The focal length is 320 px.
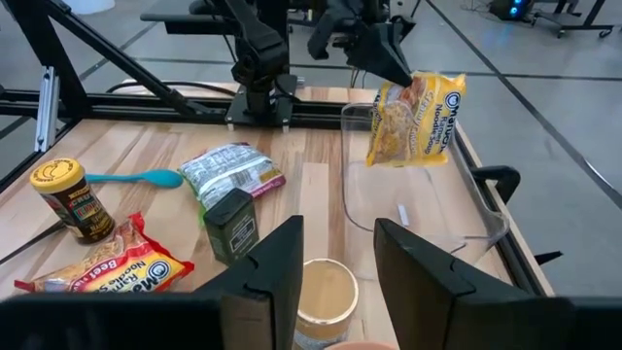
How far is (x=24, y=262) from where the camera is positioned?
388 millimetres

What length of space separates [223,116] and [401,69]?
37.6cm

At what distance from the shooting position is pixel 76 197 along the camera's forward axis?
0.368 meters

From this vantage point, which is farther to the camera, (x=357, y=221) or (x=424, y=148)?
(x=357, y=221)

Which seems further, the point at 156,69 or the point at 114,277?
the point at 156,69

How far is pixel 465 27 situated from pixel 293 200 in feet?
14.524

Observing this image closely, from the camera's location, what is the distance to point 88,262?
0.342 meters

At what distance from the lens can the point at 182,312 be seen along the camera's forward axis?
0.111 ft

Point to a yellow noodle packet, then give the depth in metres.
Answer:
[416,122], 0.384 metres

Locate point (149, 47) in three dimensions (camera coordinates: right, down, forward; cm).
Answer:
(-166.2, -132.2, 320.2)

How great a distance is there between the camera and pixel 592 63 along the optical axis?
3202 mm

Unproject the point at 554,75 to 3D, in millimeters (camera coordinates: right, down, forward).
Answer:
(2316, -961, 2971)

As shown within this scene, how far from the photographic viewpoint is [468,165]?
54.1cm

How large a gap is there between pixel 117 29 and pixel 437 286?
4.467 metres

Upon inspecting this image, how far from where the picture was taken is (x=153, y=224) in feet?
1.447

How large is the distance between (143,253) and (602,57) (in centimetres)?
461.1

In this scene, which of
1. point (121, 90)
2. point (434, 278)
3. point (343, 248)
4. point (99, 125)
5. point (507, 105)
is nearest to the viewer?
point (434, 278)

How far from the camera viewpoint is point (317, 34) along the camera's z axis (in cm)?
34.0
